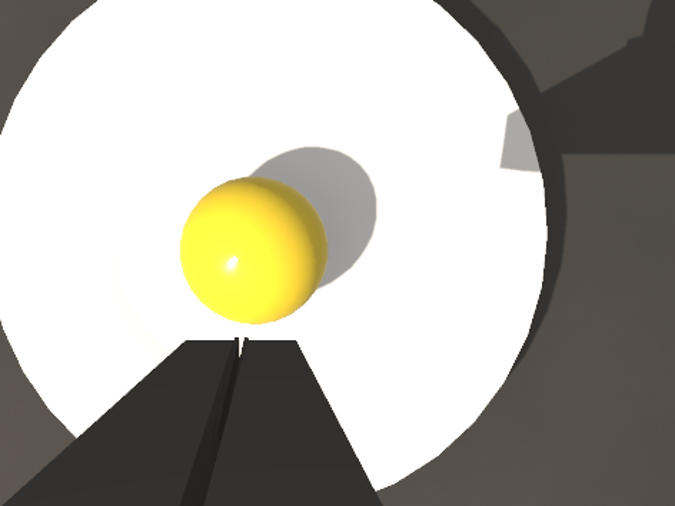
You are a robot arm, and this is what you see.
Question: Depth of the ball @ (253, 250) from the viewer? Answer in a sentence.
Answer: The distance between the lens and the ball @ (253, 250) is 6.8 inches.

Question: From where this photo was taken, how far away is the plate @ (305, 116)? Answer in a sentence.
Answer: Judging by eye, the plate @ (305, 116) is 8.4 inches from the camera.

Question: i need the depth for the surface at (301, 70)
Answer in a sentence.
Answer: Along the camera's viewing axis, the surface at (301, 70) is 8.3 inches out.

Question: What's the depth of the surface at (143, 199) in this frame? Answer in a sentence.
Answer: Seen from the camera, the surface at (143, 199) lies at a depth of 8.6 inches.

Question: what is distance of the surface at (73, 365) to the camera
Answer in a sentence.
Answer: Judging by eye, the surface at (73, 365) is 8.3 inches from the camera.

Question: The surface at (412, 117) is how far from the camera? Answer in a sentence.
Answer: The surface at (412, 117) sits 8.1 inches from the camera.

